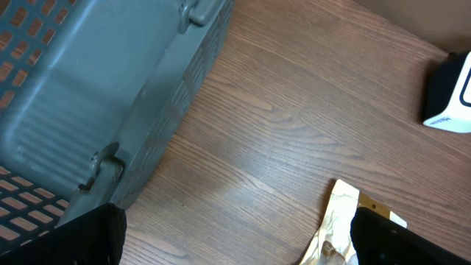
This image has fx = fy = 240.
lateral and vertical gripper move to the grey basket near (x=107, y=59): Left 22 centimeters, up 1 centimeter
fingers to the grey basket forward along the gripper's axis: 34 centimeters
